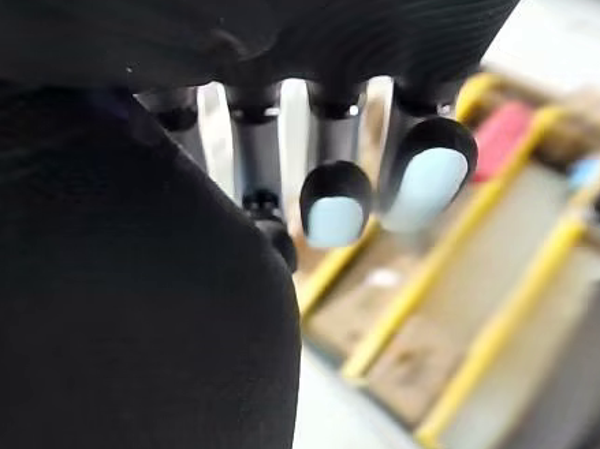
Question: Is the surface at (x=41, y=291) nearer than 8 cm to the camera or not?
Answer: Yes

